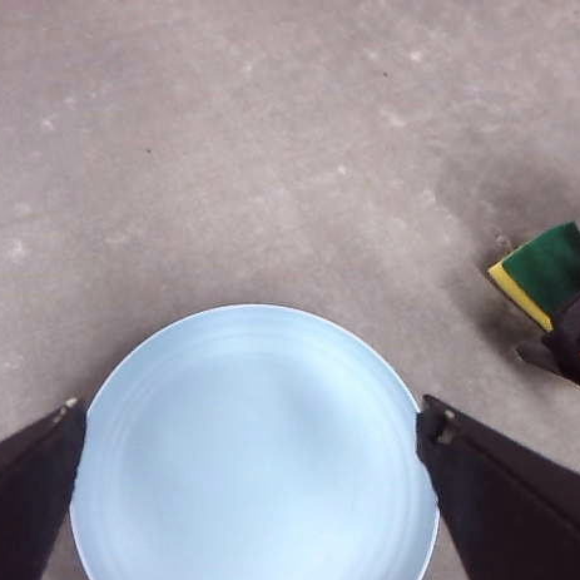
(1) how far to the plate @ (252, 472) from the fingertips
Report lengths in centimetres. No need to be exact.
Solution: Approx. 21 centimetres
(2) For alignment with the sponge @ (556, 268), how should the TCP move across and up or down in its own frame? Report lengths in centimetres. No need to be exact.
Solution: Right by 20 centimetres; down by 4 centimetres
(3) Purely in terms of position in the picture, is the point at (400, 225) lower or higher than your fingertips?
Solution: Higher
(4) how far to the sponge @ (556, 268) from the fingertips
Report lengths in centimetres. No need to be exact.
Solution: Approx. 32 centimetres
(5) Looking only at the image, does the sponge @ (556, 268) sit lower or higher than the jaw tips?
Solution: Higher
